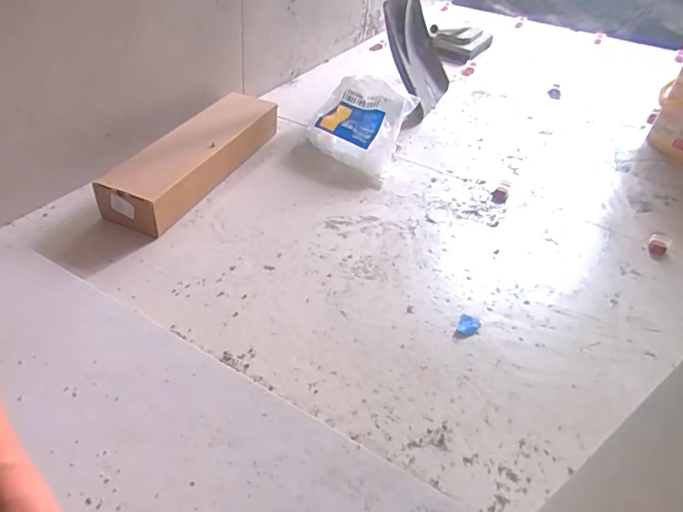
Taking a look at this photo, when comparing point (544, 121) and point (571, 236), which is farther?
point (544, 121)

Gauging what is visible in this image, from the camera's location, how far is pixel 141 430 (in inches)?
18.51

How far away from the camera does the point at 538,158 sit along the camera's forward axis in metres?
1.068

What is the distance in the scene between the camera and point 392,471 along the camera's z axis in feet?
1.559

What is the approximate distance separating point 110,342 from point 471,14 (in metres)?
1.782

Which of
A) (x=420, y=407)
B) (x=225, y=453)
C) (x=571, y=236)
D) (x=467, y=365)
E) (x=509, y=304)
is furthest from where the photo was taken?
(x=571, y=236)

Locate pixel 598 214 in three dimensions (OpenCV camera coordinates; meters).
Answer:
(0.474, -0.078, 0.931)

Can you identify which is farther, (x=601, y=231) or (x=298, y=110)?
(x=298, y=110)

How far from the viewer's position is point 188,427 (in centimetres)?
47.7

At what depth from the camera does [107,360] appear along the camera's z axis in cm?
52.2

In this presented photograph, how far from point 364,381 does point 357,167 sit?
1.545ft

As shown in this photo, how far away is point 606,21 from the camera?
2388mm

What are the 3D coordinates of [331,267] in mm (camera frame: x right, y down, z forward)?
(-15, 18, 710)

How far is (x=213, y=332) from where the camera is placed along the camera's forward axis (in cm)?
58.4

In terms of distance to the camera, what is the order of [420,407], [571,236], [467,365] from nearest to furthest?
1. [420,407]
2. [467,365]
3. [571,236]

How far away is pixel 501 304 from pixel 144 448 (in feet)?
1.611

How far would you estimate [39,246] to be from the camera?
0.642m

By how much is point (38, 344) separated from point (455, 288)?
0.542 meters

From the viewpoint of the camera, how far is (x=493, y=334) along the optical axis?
0.646 metres

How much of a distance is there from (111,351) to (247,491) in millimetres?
226

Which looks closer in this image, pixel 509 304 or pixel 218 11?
pixel 509 304

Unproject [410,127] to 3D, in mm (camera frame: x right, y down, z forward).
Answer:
(153, -291, 1101)

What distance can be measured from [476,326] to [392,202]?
0.291m
